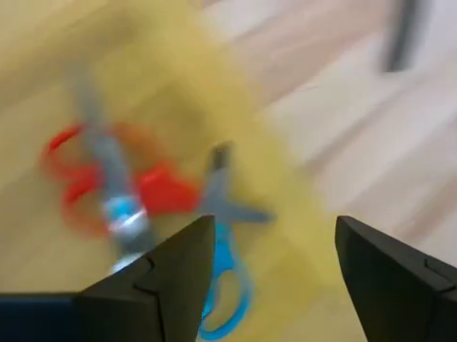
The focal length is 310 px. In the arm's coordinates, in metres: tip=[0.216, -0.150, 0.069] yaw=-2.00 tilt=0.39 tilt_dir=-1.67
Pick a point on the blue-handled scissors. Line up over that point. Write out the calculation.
Blue-handled scissors: at (229, 213)
Going straight down, the gripper lands at: (219, 178)
Offset right in the image ~ 0.006 m
Offset up in the image ~ -0.022 m
Image right, in the arm's axes = (cos(yaw), sin(yaw)) = (cos(-2.00), sin(-2.00)) = (-0.416, -0.909)
Image up, in the arm's axes = (-sin(yaw), cos(yaw)) = (0.909, -0.416)
Move = offset right * image right + offset up * image up = 0.006 * (-0.416, -0.909) + (-0.022) * (0.909, -0.416) = (-0.022, 0.004) m
New position = tip + move = (0.216, -0.150) + (-0.022, 0.004) = (0.194, -0.146) m
Distance to move = sqrt((-0.022)**2 + 0.004**2) = 0.022 m
Lined up to begin with (within 0.02 m)? 0.022 >= 0.02, so no
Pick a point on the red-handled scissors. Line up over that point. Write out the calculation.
Red-handled scissors: at (169, 195)
Going straight down, the gripper lands at: (219, 178)
Offset right in the image ~ -0.029 m
Offset up in the image ~ -0.006 m
Image right, in the arm's axes = (cos(yaw), sin(yaw)) = (cos(-2.00), sin(-2.00)) = (-0.416, -0.909)
Image up, in the arm's axes = (-sin(yaw), cos(yaw)) = (0.909, -0.416)
Move = offset right * image right + offset up * image up = -0.029 * (-0.416, -0.909) + (-0.006) * (0.909, -0.416) = (0.007, 0.029) m
New position = tip + move = (0.216, -0.150) + (0.007, 0.029) = (0.223, -0.121) m
Distance to move = sqrt(0.007**2 + 0.029**2) = 0.030 m
Lined up to begin with (within 0.02 m)? 0.030 >= 0.02, so no
